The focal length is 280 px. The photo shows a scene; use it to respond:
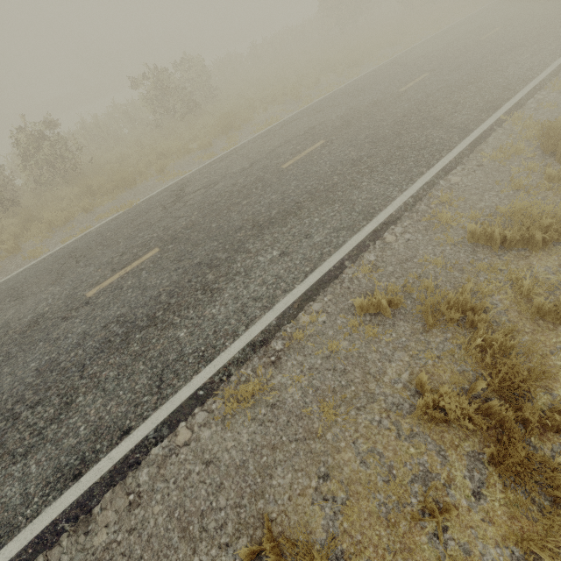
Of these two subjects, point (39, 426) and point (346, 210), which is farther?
point (346, 210)

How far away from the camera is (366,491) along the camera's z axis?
285 cm

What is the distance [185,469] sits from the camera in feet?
11.2

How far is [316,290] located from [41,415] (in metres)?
4.62

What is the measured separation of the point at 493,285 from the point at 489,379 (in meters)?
1.65

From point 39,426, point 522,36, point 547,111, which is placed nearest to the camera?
point 39,426

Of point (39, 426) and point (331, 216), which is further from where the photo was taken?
point (331, 216)

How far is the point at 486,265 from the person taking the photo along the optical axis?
437 centimetres

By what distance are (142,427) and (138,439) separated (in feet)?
0.48

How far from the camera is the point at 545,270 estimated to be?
4.06m

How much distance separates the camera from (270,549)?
2.55 metres

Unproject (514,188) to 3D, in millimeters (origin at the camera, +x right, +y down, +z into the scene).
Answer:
(4512, -1769, 5418)

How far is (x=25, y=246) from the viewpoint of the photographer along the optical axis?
9.44 metres

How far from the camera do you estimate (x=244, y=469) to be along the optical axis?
10.7ft

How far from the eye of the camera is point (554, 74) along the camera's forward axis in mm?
8297

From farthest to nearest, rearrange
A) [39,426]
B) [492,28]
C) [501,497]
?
[492,28]
[39,426]
[501,497]

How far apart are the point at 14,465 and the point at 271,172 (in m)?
7.72

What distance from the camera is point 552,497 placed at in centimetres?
255

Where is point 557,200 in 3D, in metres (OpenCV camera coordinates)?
(4.88, -1.41, 4.93)

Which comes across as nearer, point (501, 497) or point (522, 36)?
point (501, 497)
